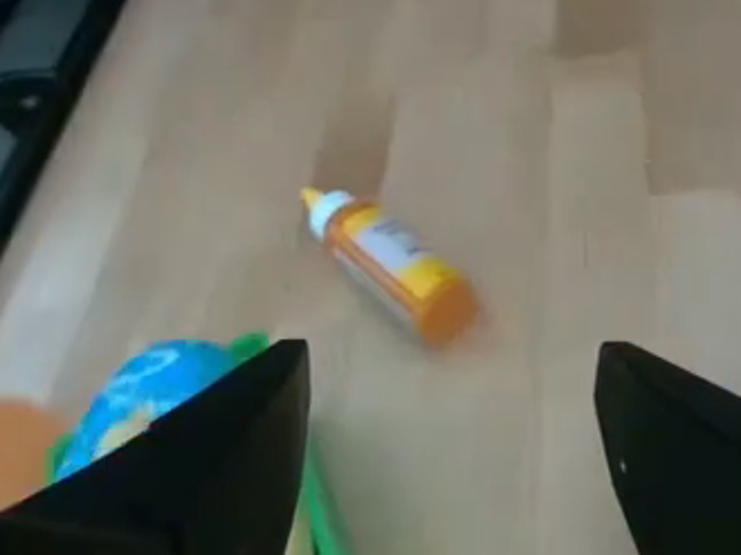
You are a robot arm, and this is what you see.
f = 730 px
Q1. Robot, how far are your fingertips from the small yellow bottle?
A1. 221 millimetres

